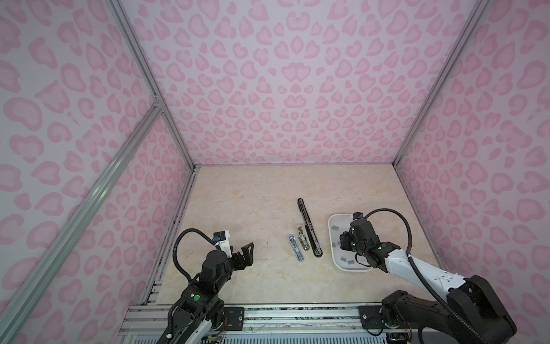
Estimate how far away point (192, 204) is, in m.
1.072
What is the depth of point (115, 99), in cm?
72.7
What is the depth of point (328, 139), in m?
1.141
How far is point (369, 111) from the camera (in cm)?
101.9
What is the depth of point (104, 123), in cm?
68.7
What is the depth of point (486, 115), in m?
0.726
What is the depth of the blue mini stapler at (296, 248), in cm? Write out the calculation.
Edge pixels: (290, 235), (301, 262)
Real size ~ 11.7 cm
Apparent size = sqrt((301 - 290)**2 + (262 - 235)**2) = 29 px
Focal length ~ 210 px
Depth = focal length * real size / apparent size = 210 * 11.7 / 29 = 84.7 cm
